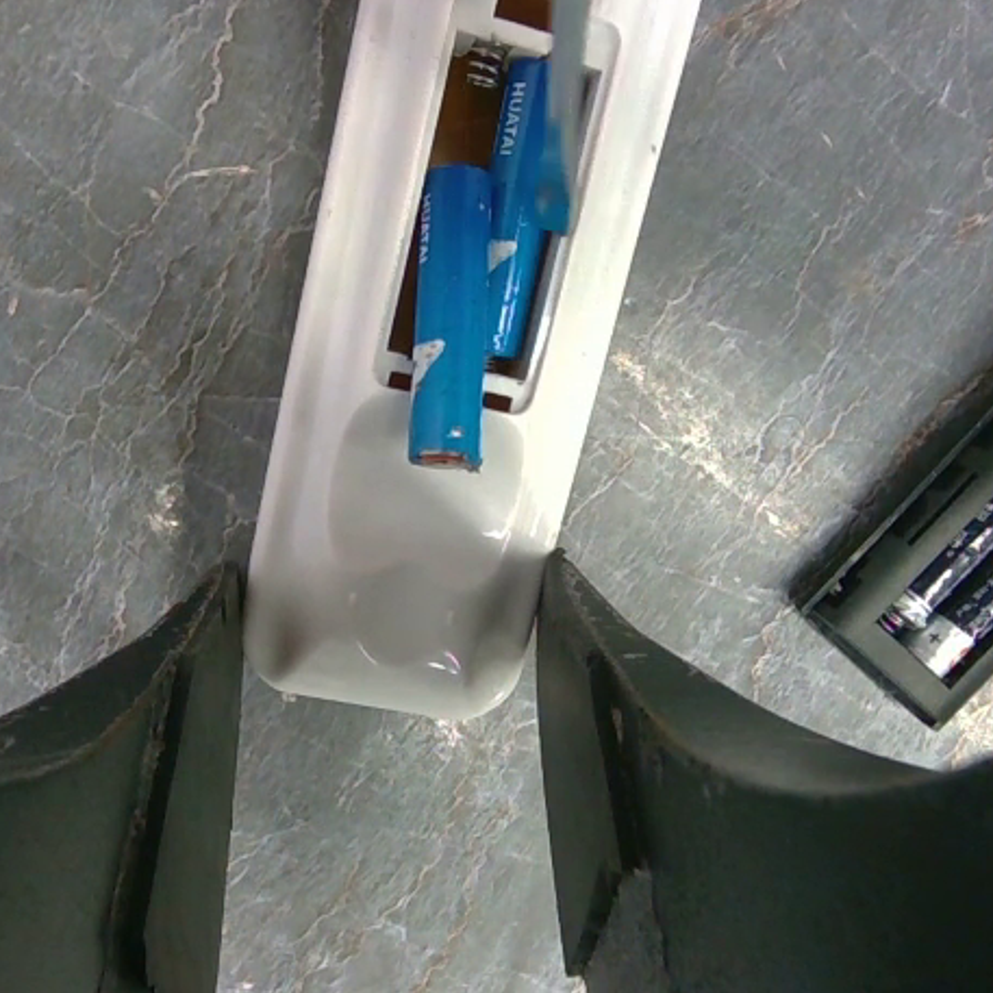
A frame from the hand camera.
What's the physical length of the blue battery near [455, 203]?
It's 4.3 cm long.
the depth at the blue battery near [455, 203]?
The camera is 12.1 cm from the blue battery near [455, 203].
